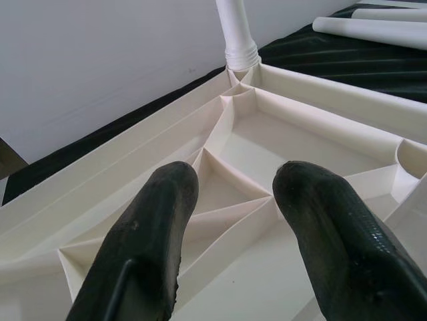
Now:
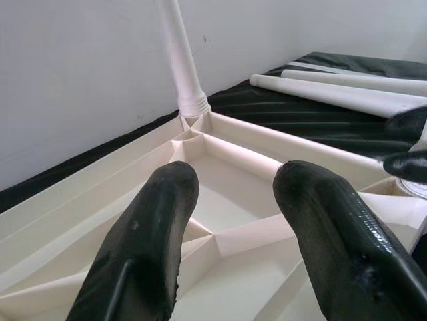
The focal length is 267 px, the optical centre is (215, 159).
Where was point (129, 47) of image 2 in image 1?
out of view
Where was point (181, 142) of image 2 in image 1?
[231, 97]
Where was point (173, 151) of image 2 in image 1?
[222, 107]
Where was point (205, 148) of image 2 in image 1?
[256, 103]
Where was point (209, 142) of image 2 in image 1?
[261, 97]
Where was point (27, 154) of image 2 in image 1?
[85, 111]
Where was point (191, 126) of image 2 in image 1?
[240, 80]
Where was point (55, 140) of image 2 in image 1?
[109, 98]
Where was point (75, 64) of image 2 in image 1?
[123, 17]
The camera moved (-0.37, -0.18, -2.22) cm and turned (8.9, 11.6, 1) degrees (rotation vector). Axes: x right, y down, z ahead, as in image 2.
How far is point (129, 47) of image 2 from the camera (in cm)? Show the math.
Match in image 1: out of view, so can't triangulate
Depth ≈ 44.6 cm
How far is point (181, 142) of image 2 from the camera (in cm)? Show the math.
Match in image 1: (231, 97)
Lens distortion: small
With the camera's turn undone = (231, 97) rotated by (-8.9, -11.6, -1) degrees = (176, 140)
Parallax in x = 176 - 181 = -5 px, too small to triangulate
Depth ≈ 35.5 cm
